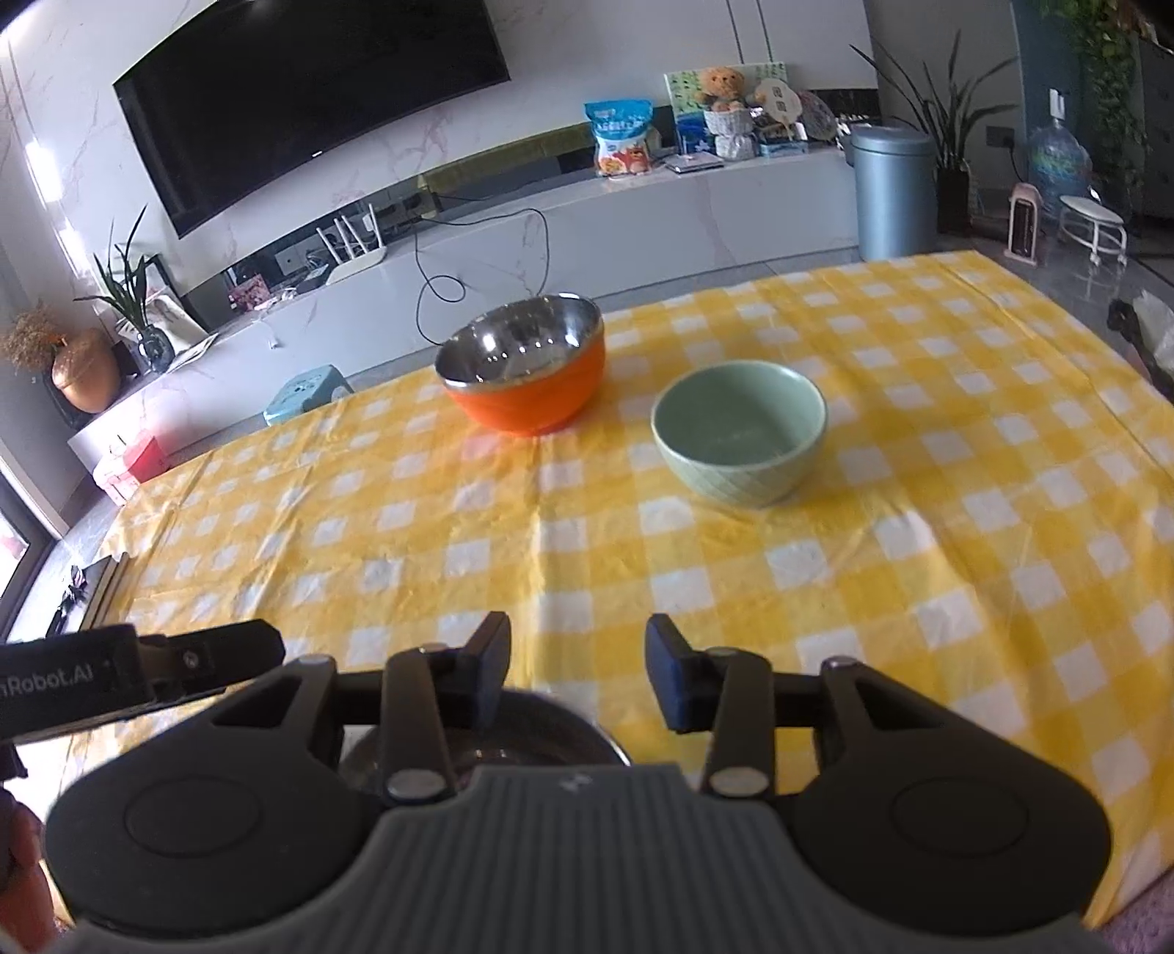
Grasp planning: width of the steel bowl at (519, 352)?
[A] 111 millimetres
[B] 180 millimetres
[A] 111 millimetres

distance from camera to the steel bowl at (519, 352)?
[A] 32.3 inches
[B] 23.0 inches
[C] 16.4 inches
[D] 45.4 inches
[C] 16.4 inches

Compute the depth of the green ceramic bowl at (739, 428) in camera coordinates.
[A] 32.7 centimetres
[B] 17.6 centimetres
[A] 32.7 centimetres

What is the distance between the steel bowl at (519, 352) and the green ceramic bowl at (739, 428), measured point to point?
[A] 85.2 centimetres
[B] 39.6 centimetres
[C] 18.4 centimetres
[C] 18.4 centimetres

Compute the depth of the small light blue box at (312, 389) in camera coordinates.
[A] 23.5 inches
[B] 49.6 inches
[B] 49.6 inches

